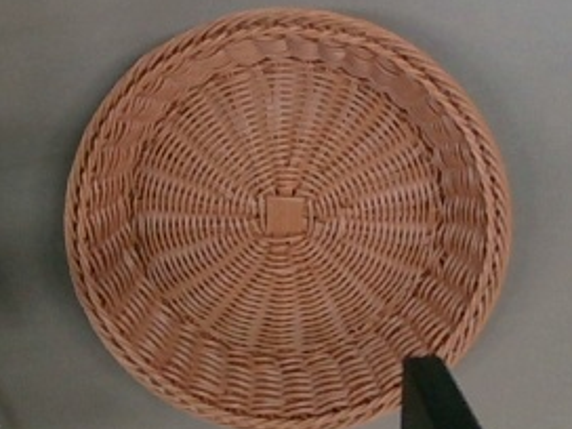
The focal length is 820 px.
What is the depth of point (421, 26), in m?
0.567
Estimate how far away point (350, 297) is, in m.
0.589
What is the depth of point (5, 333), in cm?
61.2
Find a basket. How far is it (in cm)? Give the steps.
Pixel: (291, 223)
Opposite edges: (112, 350), (458, 88)
Size in pixels = sqrt((458 - 112)^2 + (350 - 88)^2) = 434 px
Real size ≈ 29.0 cm
Depth = focal length * real size / size in pixels = 820 * 29.0 / 434 = 54.8 cm
